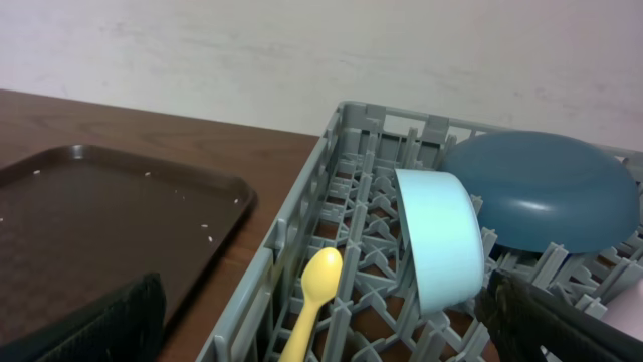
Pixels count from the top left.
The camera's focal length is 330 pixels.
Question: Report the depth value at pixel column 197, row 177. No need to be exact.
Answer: 44 centimeters

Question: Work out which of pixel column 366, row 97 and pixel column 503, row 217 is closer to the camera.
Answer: Pixel column 503, row 217

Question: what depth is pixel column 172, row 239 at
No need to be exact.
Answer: 34 centimeters

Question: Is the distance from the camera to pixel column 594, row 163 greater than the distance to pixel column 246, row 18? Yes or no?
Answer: No

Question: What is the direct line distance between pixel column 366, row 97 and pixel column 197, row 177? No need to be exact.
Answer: 31 centimeters

